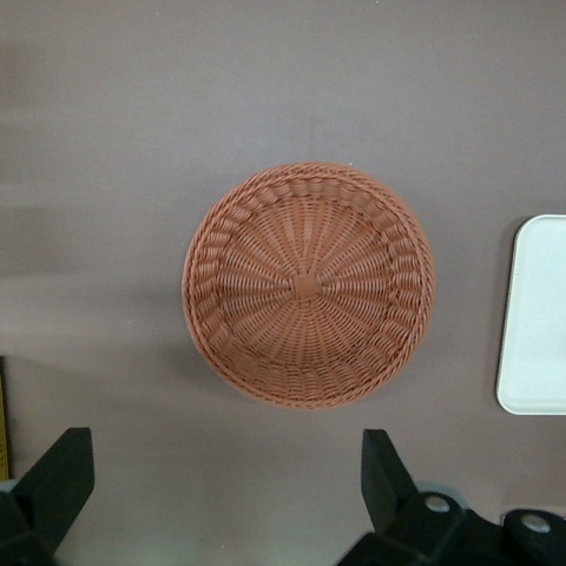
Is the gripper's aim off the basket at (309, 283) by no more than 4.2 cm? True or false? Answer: false
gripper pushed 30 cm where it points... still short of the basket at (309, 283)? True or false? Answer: true
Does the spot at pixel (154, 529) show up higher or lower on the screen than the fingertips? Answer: lower
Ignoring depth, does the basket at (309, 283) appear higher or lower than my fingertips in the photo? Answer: higher
